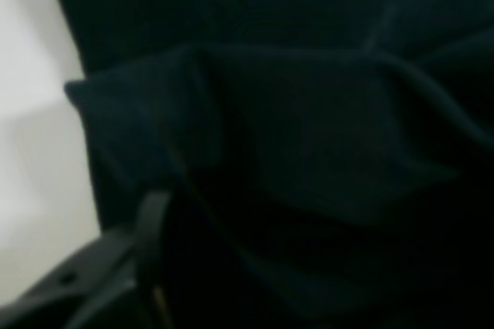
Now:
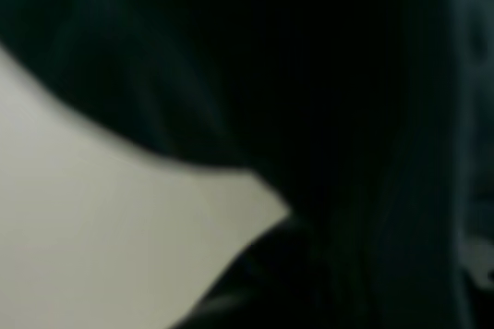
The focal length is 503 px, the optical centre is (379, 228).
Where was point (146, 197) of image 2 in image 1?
hidden
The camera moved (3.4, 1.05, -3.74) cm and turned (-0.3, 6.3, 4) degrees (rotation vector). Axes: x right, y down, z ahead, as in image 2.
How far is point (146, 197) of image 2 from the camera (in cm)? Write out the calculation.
Same point in image 1: hidden, so can't triangulate
Depth by eye ≈ 16.8 cm
